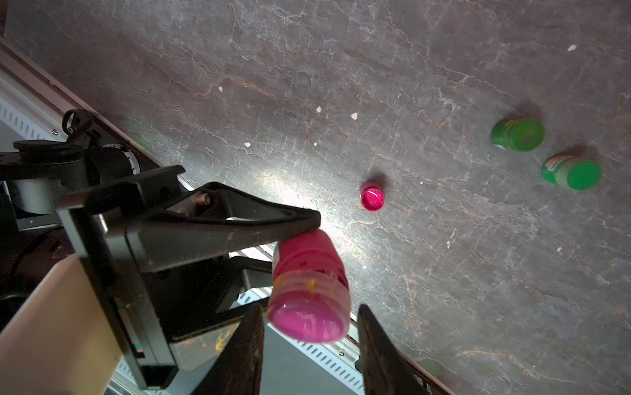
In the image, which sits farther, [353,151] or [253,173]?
[253,173]

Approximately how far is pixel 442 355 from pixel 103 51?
2.299 ft

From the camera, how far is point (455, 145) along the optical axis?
287mm

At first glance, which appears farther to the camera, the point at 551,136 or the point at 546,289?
the point at 546,289

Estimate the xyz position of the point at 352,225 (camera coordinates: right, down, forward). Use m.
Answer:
(0.063, 0.046, 0.339)

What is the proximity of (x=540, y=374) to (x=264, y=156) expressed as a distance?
1.793 feet

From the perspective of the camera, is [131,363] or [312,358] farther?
[312,358]

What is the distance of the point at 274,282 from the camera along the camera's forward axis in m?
0.096

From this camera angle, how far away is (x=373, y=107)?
290 mm

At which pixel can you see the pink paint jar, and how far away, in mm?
(307, 263), 94 mm

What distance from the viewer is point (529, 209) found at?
0.963 feet

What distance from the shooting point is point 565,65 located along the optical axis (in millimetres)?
247

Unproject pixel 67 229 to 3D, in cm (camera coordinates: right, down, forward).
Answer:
(-10.0, 1.4, 9.0)

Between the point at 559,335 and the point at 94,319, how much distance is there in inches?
21.52

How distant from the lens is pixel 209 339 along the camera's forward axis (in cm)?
10.6

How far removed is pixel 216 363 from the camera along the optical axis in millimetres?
66

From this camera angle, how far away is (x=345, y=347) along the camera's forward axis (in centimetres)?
40.1

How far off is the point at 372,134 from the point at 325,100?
76 millimetres
